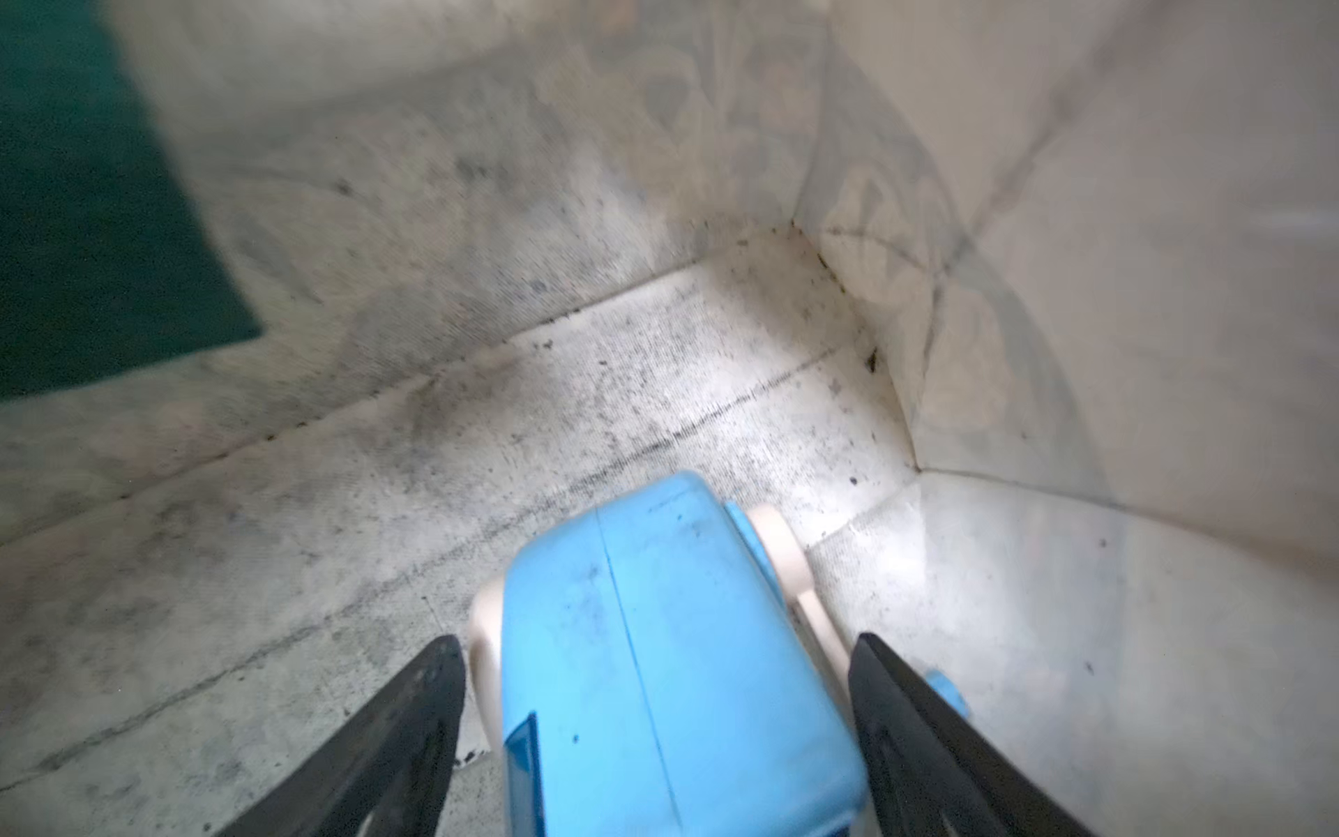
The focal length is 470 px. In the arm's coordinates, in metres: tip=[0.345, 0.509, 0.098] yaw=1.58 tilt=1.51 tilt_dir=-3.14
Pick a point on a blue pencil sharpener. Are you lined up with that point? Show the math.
Blue pencil sharpener: at (667, 652)
Where the gripper would land if lowered straight down: (663, 677)
Offset right in the picture ≈ 0.000 m
Offset up in the picture ≈ 0.001 m
Picture right, in the arm's axes = (cos(yaw), sin(yaw)) = (cos(1.58), sin(1.58)) = (-0.009, 1.000)
Picture up, in the arm's axes = (-sin(yaw), cos(yaw)) = (-1.000, -0.009)
Move = offset right × picture right + offset up × picture up = 0.000 × (-0.009, 1.000) + 0.001 × (-1.000, -0.009) = (-0.001, 0.000) m
Target = tip + move = (0.345, 0.509) + (-0.001, 0.000) = (0.344, 0.509) m
Distance to move = √((-0.001)² + 0.000²) = 0.001 m
Lined up (within 0.02 m)? 0.001 < 0.02, so yes
